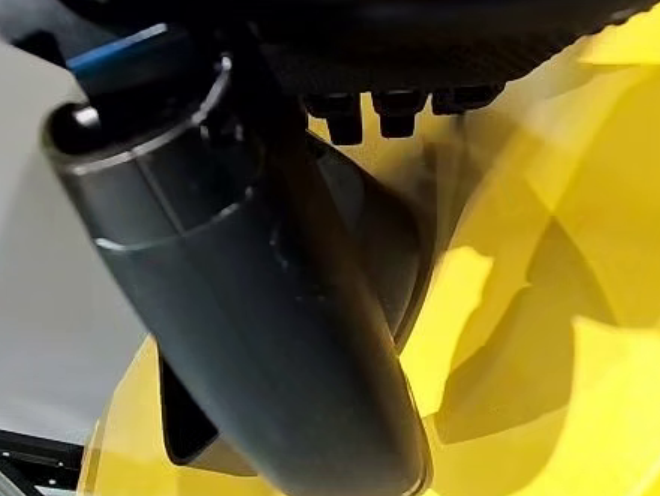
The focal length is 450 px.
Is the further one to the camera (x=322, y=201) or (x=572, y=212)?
(x=572, y=212)

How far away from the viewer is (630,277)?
11.3 cm

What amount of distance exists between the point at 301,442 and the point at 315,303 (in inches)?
1.03

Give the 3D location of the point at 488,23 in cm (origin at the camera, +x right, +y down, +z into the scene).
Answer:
(2.1, -3.0, 6.0)

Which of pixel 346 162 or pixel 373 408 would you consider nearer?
pixel 373 408

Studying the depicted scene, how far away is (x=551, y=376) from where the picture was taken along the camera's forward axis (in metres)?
0.118

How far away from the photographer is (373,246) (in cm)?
15.8

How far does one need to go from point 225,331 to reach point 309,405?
19 mm

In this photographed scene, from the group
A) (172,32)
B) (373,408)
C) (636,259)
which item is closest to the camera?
(172,32)

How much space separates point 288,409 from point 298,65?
53 mm

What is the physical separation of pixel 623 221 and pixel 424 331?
0.072 metres

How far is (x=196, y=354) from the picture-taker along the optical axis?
0.065 metres

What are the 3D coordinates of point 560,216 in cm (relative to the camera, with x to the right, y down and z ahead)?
(7.1, -1.0, 13.7)

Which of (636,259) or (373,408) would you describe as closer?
(373,408)

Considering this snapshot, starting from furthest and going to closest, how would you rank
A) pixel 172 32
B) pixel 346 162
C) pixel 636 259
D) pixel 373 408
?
pixel 346 162 → pixel 636 259 → pixel 373 408 → pixel 172 32

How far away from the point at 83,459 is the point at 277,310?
2.291ft

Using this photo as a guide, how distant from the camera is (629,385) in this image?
0.104 metres

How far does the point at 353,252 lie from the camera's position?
0.071 m

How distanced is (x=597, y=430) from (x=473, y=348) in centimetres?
4.2

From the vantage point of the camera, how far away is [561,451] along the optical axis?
0.360ft

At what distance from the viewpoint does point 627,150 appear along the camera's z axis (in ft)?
0.419

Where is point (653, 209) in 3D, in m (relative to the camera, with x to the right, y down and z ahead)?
(0.085, -0.010, 0.115)

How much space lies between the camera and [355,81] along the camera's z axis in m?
0.076
